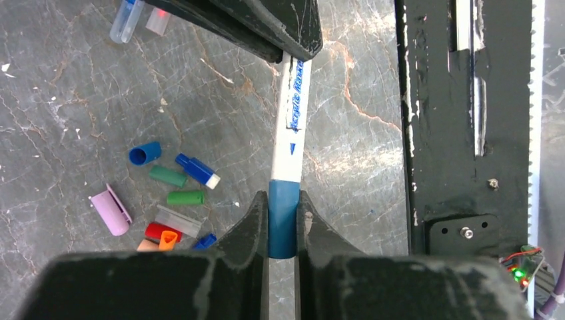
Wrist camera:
I'd like to know which is nearer the camera: point (394, 18) or point (298, 129). Return JSON. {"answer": "point (298, 129)"}
How far does point (453, 238) lie from the point of view of this shot? Answer in m. Return JSON. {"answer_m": 0.279}
Give the 3D distance separating point (193, 63) and point (102, 103). Answer in m. Return JSON. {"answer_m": 0.086}
Using depth, how far is point (453, 238) from point (394, 18)? Answer in m. Return JSON. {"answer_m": 0.213}
What distance separates point (24, 105) from the camera? Answer in m. Return JSON. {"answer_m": 0.241}
Let me know the depth of point (62, 87). Answer in m. Return JSON. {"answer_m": 0.241}
